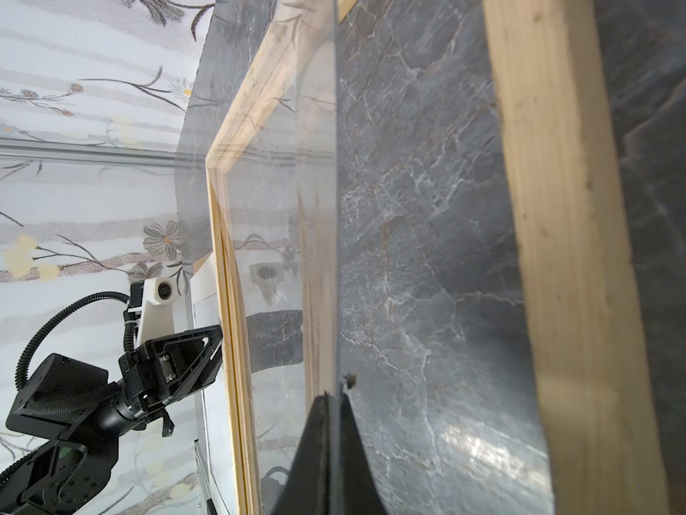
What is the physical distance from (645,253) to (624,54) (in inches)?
1.60

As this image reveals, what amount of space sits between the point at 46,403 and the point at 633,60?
48.4 cm

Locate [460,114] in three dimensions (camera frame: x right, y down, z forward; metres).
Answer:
(0.038, -0.044, 0.095)

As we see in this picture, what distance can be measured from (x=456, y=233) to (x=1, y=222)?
36.58 inches

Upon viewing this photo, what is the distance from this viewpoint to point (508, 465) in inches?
3.72

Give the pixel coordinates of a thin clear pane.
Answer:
[278,222]

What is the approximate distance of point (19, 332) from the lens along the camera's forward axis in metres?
0.608

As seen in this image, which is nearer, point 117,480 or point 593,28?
point 593,28

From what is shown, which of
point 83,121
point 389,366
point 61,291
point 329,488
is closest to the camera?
point 329,488

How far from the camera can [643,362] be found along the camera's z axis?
0.218ft

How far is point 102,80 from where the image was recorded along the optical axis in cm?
46.8

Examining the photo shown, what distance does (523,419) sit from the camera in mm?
90

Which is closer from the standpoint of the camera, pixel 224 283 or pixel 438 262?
pixel 438 262

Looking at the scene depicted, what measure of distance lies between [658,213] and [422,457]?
0.359 ft

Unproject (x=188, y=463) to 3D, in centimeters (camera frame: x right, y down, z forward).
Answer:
(-42.0, 52.2, 78.7)

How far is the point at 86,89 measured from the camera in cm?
48.4

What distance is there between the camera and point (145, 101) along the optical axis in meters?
0.536

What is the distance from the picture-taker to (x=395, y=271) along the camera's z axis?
126 mm
